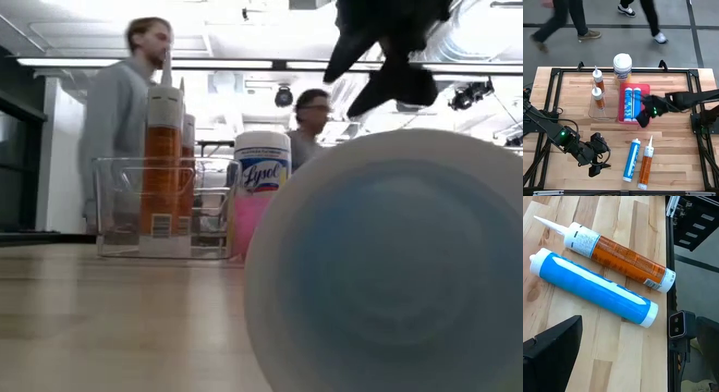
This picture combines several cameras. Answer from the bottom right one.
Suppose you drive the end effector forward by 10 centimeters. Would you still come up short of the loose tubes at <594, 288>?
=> yes
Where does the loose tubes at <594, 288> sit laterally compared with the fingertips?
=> 64 millimeters to the left
